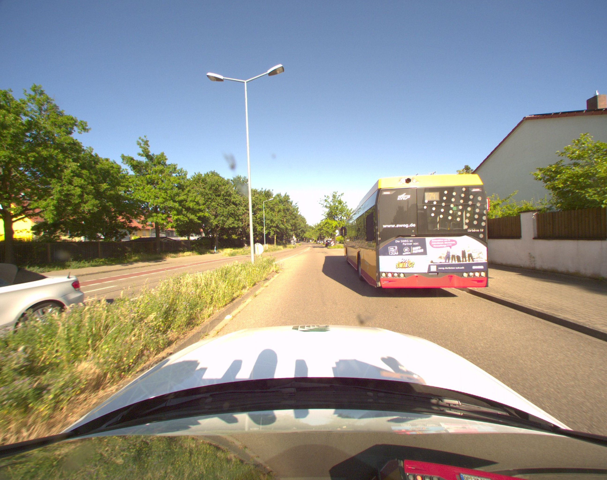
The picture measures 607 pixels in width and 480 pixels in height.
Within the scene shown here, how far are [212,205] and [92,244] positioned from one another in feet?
50.8

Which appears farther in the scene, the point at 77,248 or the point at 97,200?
the point at 77,248

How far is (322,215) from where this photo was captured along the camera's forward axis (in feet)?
140

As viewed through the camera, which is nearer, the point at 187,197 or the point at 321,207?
the point at 187,197

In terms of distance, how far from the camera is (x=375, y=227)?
213 inches

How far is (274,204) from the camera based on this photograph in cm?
4589

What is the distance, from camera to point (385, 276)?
527cm

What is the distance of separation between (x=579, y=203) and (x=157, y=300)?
10.9 m

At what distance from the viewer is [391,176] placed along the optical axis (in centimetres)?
540

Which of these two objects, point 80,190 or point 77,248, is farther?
point 77,248

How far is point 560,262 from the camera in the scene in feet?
24.4

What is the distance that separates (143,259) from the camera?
935 inches

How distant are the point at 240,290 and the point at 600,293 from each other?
337 inches

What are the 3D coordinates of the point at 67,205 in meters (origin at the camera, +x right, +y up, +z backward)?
(-15.42, 2.07, -14.59)

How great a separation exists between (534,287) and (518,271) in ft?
9.00

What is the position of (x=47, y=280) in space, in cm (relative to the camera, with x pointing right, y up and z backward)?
(-486, -77, -424)

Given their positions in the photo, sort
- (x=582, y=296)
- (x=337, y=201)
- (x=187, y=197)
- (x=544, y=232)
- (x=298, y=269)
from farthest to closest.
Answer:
(x=337, y=201) → (x=187, y=197) → (x=298, y=269) → (x=544, y=232) → (x=582, y=296)

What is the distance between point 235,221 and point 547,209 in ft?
119

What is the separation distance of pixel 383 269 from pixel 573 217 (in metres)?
6.84

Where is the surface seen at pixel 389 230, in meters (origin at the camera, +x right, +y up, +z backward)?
(1.90, 0.18, -5.31)

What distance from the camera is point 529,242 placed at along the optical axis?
8463 mm

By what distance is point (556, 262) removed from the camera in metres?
7.53

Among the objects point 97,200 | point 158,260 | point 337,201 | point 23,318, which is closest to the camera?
point 23,318
